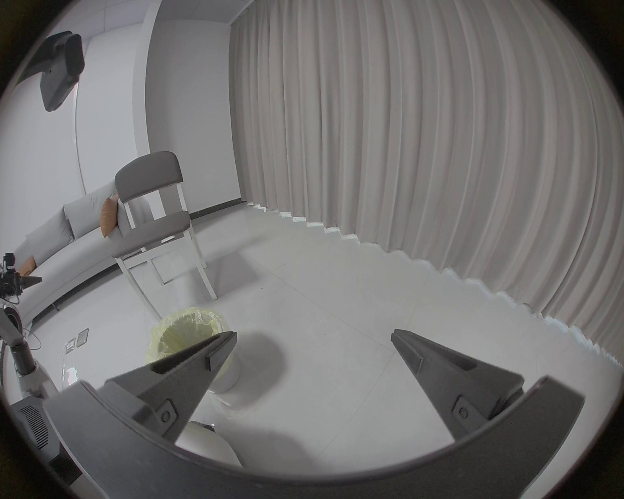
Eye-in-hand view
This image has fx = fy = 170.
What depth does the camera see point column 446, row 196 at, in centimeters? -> 76.2
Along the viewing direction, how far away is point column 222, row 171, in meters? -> 2.063
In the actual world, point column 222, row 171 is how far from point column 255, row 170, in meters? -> 0.613
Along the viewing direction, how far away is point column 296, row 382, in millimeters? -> 491
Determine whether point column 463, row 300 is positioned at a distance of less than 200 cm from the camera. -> yep
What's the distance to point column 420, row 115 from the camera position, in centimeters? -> 67.4
